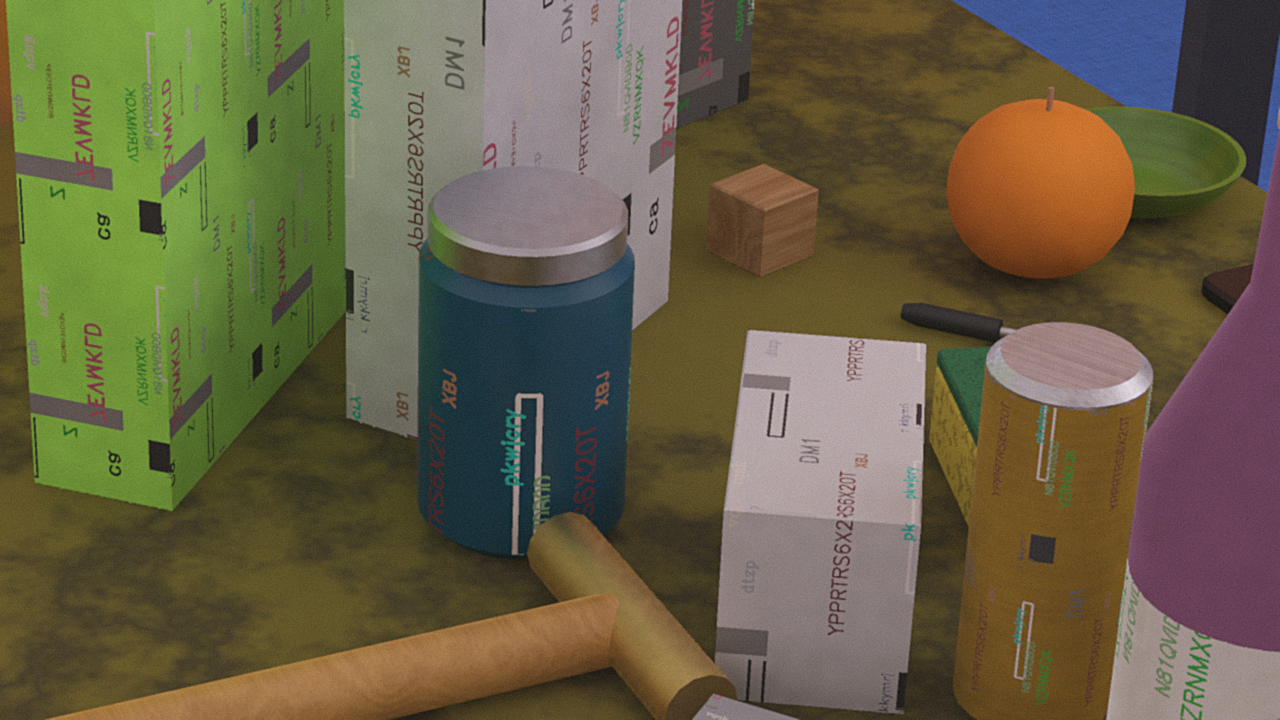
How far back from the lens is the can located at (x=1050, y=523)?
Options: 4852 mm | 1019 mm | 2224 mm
1019 mm
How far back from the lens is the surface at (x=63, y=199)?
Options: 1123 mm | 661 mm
1123 mm
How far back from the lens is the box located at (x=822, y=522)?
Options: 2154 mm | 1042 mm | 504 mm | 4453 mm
1042 mm
